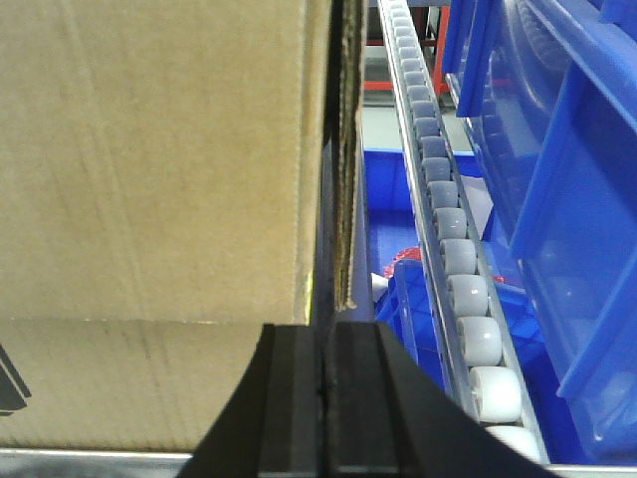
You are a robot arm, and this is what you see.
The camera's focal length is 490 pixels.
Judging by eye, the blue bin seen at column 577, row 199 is 27 cm from the camera.
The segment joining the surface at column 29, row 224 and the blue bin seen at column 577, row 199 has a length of 26 cm.
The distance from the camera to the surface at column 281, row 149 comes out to 14 cm.
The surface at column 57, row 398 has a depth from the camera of 23 cm.
